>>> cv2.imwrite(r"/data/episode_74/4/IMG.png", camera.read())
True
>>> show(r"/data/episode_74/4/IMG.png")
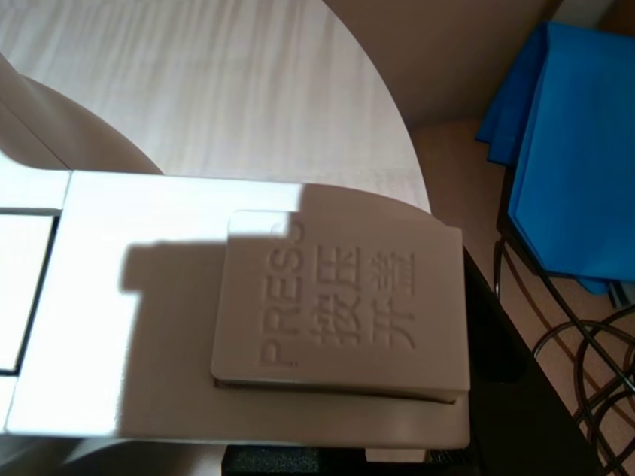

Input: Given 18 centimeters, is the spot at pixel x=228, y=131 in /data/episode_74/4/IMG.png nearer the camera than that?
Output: No
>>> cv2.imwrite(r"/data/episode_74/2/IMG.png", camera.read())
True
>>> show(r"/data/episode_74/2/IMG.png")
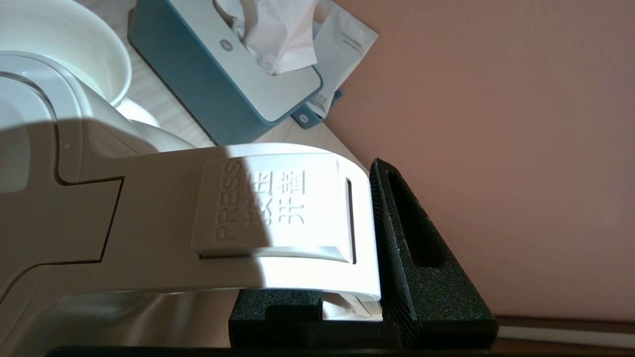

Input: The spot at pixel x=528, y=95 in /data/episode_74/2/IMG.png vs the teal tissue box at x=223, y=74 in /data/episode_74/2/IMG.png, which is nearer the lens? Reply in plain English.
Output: Looking at the spot at pixel x=528, y=95 in /data/episode_74/2/IMG.png and the teal tissue box at x=223, y=74 in /data/episode_74/2/IMG.png, what sits nearer the lens is the teal tissue box at x=223, y=74 in /data/episode_74/2/IMG.png.
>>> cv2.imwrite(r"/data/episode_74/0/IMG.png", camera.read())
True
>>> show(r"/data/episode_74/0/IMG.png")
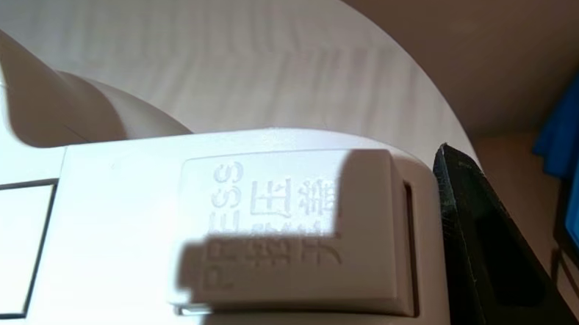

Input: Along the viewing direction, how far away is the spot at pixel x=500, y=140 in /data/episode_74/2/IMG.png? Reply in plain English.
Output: The camera's distance to the spot at pixel x=500, y=140 in /data/episode_74/2/IMG.png comes out to 43.3 centimeters.
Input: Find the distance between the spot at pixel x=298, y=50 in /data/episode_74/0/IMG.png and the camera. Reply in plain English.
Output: Relative to the camera, the spot at pixel x=298, y=50 in /data/episode_74/0/IMG.png sits at a depth of 37.0 centimeters.
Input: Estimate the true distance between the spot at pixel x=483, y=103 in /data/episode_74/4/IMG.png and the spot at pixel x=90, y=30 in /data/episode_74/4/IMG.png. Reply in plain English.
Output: The 3D distance between the spot at pixel x=483, y=103 in /data/episode_74/4/IMG.png and the spot at pixel x=90, y=30 in /data/episode_74/4/IMG.png comes to 48.7 centimeters.
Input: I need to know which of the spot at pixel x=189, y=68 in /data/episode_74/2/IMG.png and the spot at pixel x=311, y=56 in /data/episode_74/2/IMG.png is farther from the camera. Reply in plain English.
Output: Of the spot at pixel x=189, y=68 in /data/episode_74/2/IMG.png and the spot at pixel x=311, y=56 in /data/episode_74/2/IMG.png, the one with the larger depth is the spot at pixel x=311, y=56 in /data/episode_74/2/IMG.png.
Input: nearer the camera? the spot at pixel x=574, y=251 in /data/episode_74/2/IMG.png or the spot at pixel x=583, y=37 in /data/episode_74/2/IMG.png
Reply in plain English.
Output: Comparing how far the spot at pixel x=574, y=251 in /data/episode_74/2/IMG.png and the spot at pixel x=583, y=37 in /data/episode_74/2/IMG.png are from the camera, the nearer is the spot at pixel x=583, y=37 in /data/episode_74/2/IMG.png.
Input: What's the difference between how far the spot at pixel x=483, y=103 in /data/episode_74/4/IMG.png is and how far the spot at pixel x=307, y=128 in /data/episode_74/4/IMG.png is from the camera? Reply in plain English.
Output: Depth-wise, the spot at pixel x=483, y=103 in /data/episode_74/4/IMG.png exceeds the spot at pixel x=307, y=128 in /data/episode_74/4/IMG.png by 36.4 centimeters.
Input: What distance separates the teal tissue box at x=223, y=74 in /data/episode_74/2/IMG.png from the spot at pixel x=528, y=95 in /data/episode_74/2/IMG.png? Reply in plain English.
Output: The 3D distance between the teal tissue box at x=223, y=74 in /data/episode_74/2/IMG.png and the spot at pixel x=528, y=95 in /data/episode_74/2/IMG.png comes to 35.3 centimeters.
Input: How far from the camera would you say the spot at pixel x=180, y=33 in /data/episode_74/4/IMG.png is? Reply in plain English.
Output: By my estimate, the spot at pixel x=180, y=33 in /data/episode_74/4/IMG.png is 29.4 centimeters from the camera.
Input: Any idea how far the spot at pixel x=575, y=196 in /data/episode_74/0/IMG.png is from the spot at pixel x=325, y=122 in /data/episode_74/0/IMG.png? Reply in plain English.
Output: Going straight from the spot at pixel x=575, y=196 in /data/episode_74/0/IMG.png to the spot at pixel x=325, y=122 in /data/episode_74/0/IMG.png covers 30.9 centimeters.
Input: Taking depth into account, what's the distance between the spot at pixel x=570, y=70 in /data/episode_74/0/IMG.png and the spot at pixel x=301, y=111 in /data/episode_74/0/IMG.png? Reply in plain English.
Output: Taking depth into account, the spot at pixel x=570, y=70 in /data/episode_74/0/IMG.png and the spot at pixel x=301, y=111 in /data/episode_74/0/IMG.png are 42.8 centimeters apart.
